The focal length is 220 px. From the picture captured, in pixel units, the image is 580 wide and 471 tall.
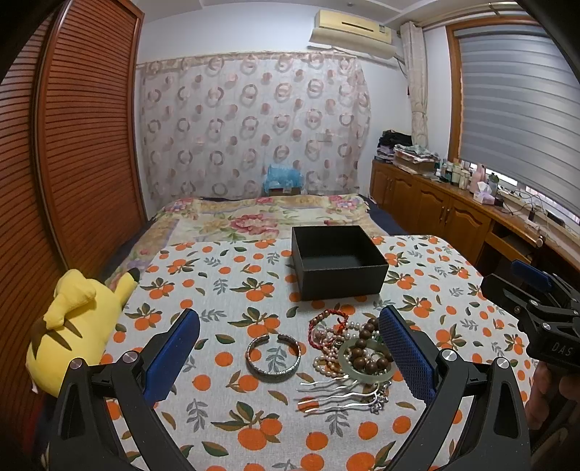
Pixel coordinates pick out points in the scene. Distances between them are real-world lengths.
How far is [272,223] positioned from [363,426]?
1128 mm

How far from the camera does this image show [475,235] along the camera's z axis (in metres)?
1.04

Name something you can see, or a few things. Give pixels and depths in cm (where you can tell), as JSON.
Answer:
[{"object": "pale green jade bangle", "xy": [365, 362]}, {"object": "yellow plush toy", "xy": [78, 318]}, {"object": "silver cuff bangle", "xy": [273, 356]}, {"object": "orange-print tablecloth", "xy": [224, 282], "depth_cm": 34.7}, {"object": "red braided cord bracelet", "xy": [326, 320]}, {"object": "open black box", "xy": [339, 262]}]

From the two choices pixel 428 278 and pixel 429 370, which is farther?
pixel 428 278

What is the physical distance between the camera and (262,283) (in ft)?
1.14

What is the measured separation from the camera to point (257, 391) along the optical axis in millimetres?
197

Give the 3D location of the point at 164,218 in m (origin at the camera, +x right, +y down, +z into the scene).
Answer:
(-0.752, -0.170, 1.183)

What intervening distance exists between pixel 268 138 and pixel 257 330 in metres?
2.06

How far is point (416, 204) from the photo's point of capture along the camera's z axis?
1610mm

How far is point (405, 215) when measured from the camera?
1.78 metres

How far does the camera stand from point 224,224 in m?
1.22

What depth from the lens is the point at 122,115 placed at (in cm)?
77.9

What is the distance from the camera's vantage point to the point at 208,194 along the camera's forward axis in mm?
2105

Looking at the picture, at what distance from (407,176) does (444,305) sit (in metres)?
1.76

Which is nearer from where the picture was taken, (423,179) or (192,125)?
(423,179)

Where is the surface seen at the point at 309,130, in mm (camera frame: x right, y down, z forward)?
(189, -1138, 1976)

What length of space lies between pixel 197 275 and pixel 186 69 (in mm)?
2196

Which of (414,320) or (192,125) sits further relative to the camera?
(192,125)
